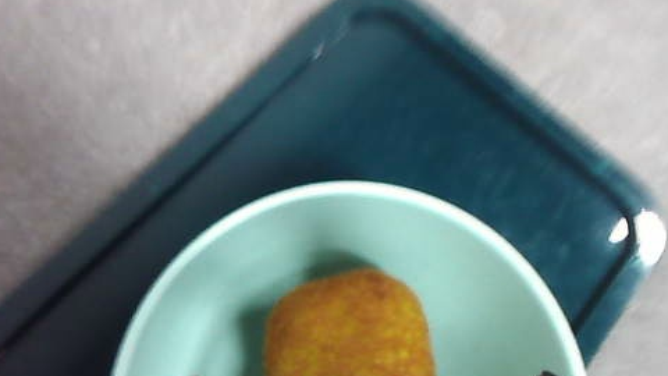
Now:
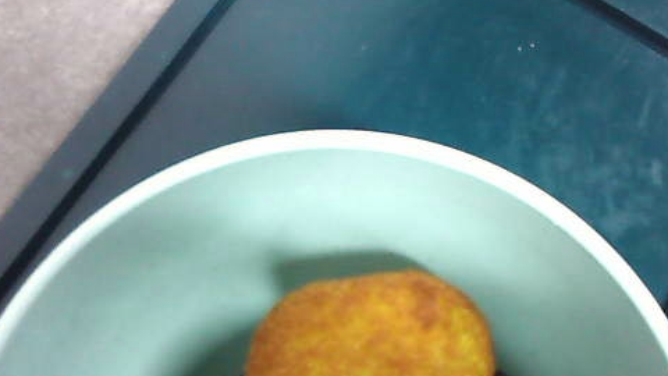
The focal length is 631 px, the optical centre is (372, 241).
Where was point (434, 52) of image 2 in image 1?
[425, 146]
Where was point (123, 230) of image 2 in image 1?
[236, 229]
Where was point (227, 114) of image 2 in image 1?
[273, 165]
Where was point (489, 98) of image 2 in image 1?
[458, 183]
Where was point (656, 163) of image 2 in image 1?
[565, 245]
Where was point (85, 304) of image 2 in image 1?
[198, 274]
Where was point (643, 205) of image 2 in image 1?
[554, 272]
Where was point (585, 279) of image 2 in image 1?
[517, 301]
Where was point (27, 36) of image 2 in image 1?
[129, 85]
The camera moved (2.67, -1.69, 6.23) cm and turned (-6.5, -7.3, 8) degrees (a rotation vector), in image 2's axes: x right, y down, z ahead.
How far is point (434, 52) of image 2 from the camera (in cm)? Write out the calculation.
In image 1: (425, 146)
Lens distortion: small
With the camera's turn undone = (425, 146) rotated by (6.5, 7.3, -8) degrees = (490, 56)
Shift in x = 490 - 434 = 56 px
Pixels from centre = 490 - 372 = 118 px
Depth = (focal length * move right - pixels from centre * move ahead) / shift = (631 * 2.67 - 118 * 6.23) / 56 = (1684.77 - 735.14) / 56 = 949.63 / 56 = 17.0 cm
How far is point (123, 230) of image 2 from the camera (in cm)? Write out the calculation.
In image 1: (236, 229)
Lens distortion: small
With the camera's turn undone = (236, 229) rotated by (6.5, 7.3, -8) degrees = (312, 171)
Shift in x = 312 - 123 = 189 px
Pixels from centre = 312 - 372 = -60 px
Depth = (focal length * move right - pixels from centre * move ahead) / shift = (631 * 2.67 - (-60) * 6.23) / 189 = (1684.77 - (-373.8)) / 189 = 2058.57 / 189 = 10.9 cm
